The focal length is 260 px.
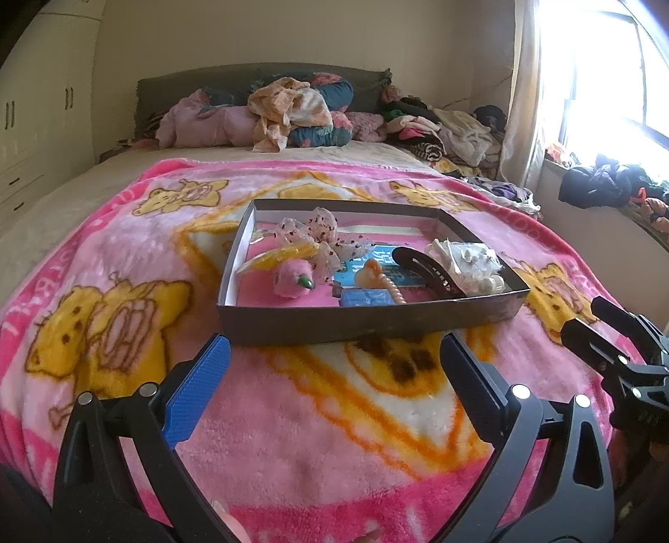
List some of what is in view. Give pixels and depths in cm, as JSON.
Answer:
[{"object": "box", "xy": [368, 324], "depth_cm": 19.1}, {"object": "pink blanket", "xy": [292, 439], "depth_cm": 13.5}]

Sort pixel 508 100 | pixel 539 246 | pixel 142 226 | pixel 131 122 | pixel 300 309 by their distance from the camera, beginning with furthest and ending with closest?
pixel 131 122 → pixel 508 100 → pixel 539 246 → pixel 142 226 → pixel 300 309

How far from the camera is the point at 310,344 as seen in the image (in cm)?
19.5

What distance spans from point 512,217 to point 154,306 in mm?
675

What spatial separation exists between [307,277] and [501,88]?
2354 millimetres

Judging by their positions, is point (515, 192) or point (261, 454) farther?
point (515, 192)

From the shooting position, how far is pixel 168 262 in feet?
0.855

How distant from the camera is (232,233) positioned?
33.2 centimetres

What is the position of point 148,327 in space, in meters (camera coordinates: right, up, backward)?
(-0.160, -0.050, -0.177)

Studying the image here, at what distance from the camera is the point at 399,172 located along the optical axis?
2.501ft

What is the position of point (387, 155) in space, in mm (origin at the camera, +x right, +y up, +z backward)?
(248, 534, -1097)

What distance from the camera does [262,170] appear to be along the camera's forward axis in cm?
56.7

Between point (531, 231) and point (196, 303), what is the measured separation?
2.070 feet

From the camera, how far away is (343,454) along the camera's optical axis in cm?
13.0

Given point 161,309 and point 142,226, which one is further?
point 142,226

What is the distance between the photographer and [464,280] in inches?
9.46

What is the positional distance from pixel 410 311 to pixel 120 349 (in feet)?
0.791

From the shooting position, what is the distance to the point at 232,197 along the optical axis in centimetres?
44.9
